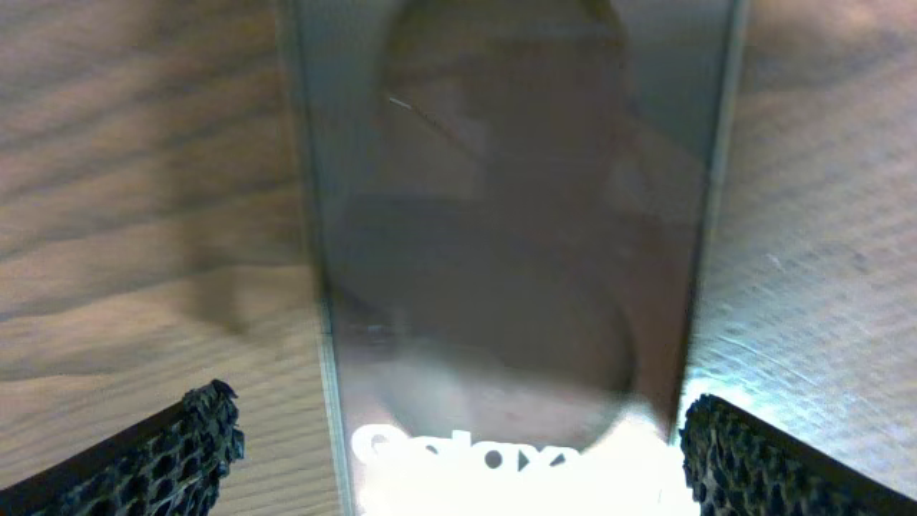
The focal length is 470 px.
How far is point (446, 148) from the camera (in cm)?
9.5
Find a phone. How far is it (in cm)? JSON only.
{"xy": [513, 122], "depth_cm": 9.2}
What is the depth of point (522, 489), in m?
0.119
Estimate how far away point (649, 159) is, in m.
0.091
